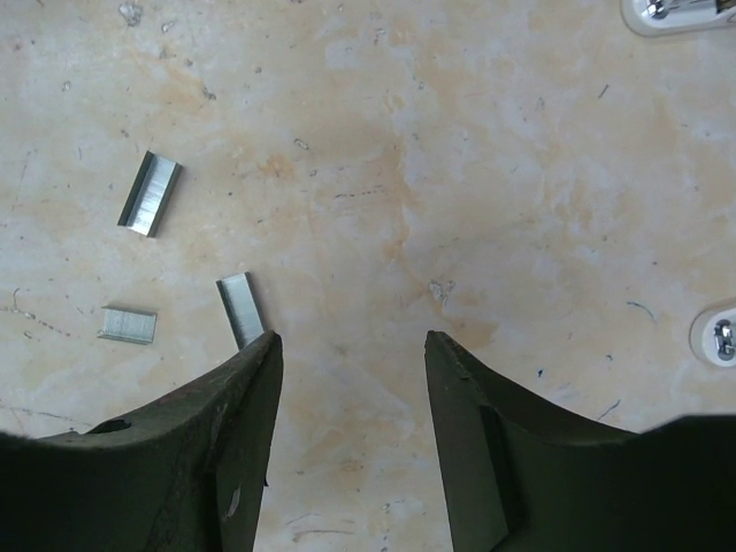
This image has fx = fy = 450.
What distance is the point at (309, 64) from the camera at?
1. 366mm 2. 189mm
2
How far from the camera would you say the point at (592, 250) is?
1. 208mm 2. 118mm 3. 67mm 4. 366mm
1
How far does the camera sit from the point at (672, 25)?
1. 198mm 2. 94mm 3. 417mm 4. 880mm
1
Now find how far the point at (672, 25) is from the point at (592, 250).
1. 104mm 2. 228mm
1
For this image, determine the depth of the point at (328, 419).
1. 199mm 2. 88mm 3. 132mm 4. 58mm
1
